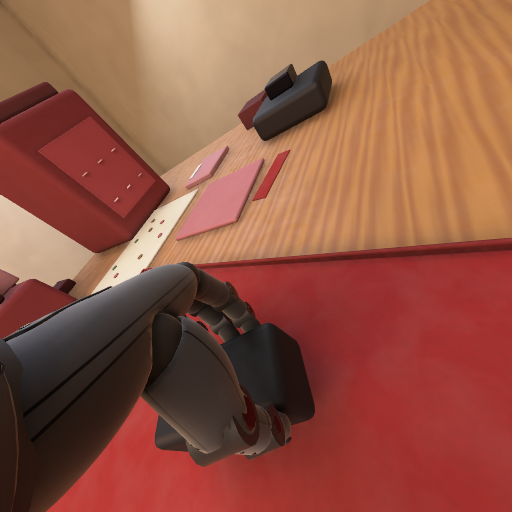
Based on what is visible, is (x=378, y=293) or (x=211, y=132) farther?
(x=211, y=132)

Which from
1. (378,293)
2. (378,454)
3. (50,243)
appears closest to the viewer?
(378,454)

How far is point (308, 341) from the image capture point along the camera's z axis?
0.745 feet

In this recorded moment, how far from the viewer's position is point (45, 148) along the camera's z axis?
713 mm

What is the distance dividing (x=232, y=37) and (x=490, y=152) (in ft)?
7.048

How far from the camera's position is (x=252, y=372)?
0.153 metres

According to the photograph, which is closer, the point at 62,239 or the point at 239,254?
the point at 239,254

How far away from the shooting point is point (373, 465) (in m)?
0.150

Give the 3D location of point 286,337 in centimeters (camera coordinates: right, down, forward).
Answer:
(2.4, 6.4, 17.7)

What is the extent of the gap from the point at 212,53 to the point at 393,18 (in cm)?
128.1

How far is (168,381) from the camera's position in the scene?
7.4 centimetres

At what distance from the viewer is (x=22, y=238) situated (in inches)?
70.24

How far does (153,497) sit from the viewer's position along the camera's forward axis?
218mm

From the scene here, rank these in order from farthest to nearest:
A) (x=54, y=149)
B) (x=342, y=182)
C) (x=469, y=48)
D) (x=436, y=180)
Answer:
(x=54, y=149) > (x=469, y=48) > (x=342, y=182) > (x=436, y=180)

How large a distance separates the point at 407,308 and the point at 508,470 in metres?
0.102

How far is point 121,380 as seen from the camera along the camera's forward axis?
0.058m

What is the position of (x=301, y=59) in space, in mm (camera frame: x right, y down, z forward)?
(341, -1473, 1697)

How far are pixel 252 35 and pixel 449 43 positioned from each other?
1742 millimetres

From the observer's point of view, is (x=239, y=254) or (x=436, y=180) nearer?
(x=436, y=180)

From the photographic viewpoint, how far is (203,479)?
20.3 cm

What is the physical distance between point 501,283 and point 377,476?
0.536ft

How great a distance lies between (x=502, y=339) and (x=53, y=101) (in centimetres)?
118.2

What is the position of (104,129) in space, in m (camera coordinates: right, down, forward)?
(-0.582, -0.486, 0.869)
